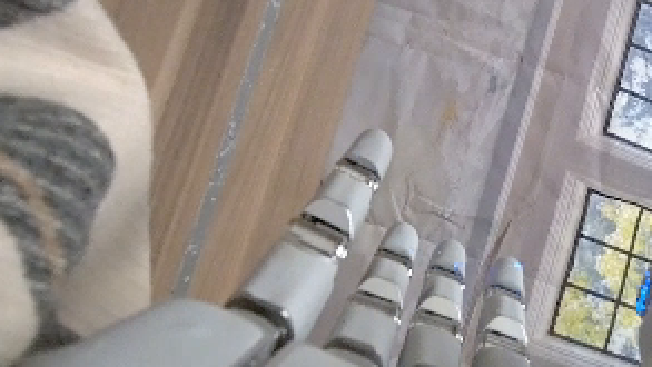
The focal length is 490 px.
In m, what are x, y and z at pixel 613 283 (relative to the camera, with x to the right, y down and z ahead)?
(0.323, 0.102, 0.495)

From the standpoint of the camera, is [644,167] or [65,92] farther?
[644,167]

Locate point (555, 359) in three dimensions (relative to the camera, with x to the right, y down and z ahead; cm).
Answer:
(25.0, 17.9, 49.0)

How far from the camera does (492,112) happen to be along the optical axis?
1.836 ft

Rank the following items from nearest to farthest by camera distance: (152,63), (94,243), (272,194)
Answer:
(94,243), (152,63), (272,194)

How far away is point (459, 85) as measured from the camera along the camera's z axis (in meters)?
0.575

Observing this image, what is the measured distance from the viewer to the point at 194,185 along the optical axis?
292 mm

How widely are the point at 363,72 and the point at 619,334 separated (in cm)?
40.7

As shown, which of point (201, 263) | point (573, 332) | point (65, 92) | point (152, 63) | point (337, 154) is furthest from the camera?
point (337, 154)

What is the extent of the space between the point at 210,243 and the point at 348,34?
0.904 ft

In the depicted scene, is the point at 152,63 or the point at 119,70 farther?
the point at 152,63

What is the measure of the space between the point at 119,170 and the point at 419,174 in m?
0.436

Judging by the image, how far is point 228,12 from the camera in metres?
0.281

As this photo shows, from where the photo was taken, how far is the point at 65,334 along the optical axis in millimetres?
172

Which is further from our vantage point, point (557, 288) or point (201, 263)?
point (557, 288)

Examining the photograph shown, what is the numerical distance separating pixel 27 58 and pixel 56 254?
0.049m

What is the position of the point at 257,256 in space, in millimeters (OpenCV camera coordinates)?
(-50, 56, 425)

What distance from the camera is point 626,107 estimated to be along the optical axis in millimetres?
532

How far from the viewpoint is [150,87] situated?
0.234m

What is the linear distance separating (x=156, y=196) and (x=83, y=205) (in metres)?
0.123

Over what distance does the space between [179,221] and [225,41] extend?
88 millimetres

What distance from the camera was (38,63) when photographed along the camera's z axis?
153 millimetres

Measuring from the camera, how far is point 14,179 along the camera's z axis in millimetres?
117
